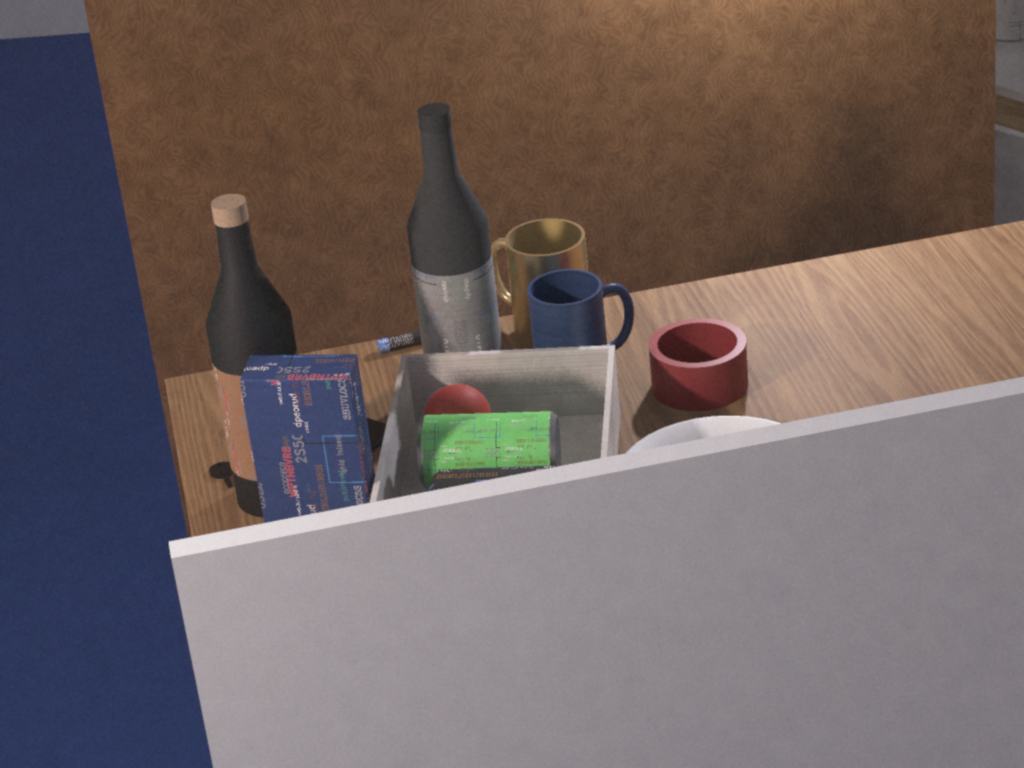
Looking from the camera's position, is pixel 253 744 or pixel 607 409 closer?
pixel 253 744

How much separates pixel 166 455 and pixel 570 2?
1.672m

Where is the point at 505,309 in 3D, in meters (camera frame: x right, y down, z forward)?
(-0.007, -0.084, 2.782)

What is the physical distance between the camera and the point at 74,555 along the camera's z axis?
384.2cm

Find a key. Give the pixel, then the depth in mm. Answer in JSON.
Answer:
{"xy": [222, 472], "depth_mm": 2293}

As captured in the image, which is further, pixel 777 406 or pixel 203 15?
pixel 203 15

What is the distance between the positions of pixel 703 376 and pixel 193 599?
0.776 metres

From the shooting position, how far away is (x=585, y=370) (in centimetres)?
229.5

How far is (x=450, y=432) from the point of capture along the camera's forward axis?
2163 millimetres

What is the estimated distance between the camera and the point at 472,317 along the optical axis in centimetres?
229.8

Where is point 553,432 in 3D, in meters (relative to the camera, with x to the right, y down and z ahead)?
(0.036, 0.042, 2.156)

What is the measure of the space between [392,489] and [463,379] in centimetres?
16.9

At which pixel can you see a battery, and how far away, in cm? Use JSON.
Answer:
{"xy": [398, 342], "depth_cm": 245.8}

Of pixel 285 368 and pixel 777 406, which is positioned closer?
pixel 285 368

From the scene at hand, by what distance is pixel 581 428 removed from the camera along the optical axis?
230.1 cm

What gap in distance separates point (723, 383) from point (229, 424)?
1.525 feet

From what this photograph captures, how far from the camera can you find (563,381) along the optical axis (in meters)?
2.303

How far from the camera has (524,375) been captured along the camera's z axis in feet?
7.554

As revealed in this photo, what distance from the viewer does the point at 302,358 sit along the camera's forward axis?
2.094 meters
